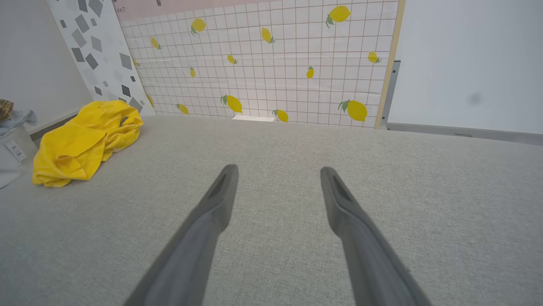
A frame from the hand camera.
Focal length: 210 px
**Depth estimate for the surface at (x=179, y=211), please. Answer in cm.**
26.3 centimeters.

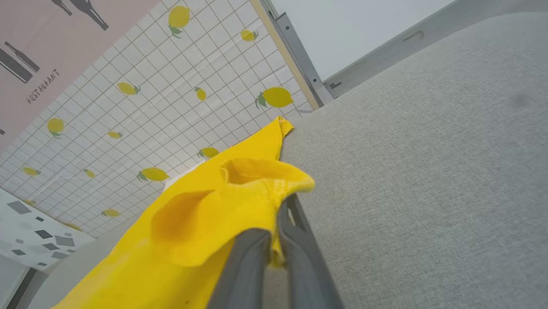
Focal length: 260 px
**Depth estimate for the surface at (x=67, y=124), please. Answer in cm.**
86.8 centimeters.

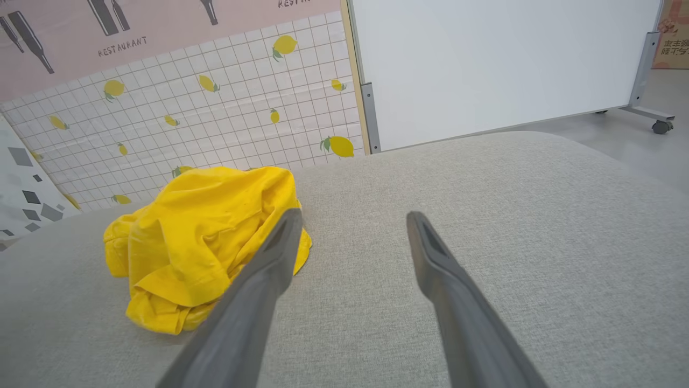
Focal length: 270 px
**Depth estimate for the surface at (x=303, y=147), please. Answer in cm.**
96.4 centimeters.

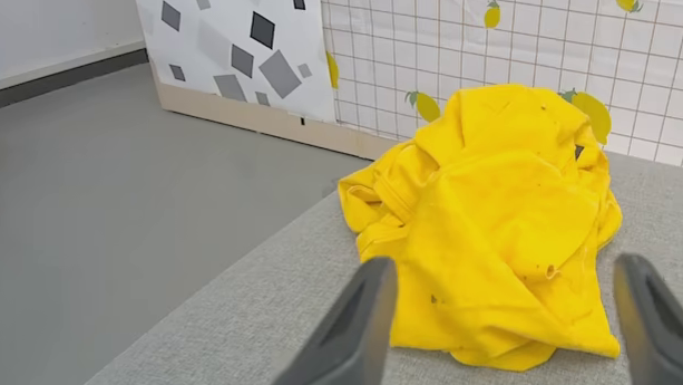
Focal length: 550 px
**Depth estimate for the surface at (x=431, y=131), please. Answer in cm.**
36.8 centimeters.

